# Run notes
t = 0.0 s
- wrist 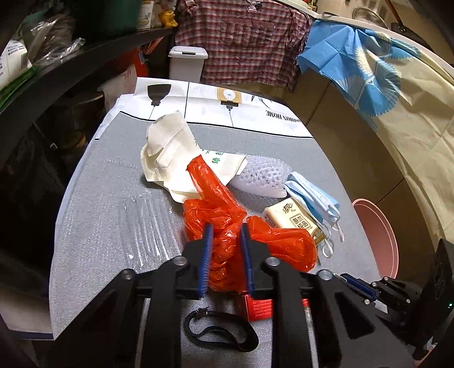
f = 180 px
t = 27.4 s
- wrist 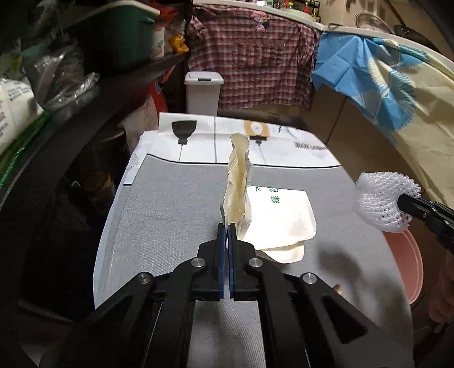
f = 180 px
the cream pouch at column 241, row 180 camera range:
5.1 inches.
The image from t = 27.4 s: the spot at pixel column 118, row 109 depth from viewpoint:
8.1 inches.
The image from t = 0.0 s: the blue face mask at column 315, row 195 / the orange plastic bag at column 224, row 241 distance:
5.7 inches.
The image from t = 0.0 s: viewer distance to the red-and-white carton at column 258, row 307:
4.6 inches.
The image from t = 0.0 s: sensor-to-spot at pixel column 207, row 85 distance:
14.1 inches.
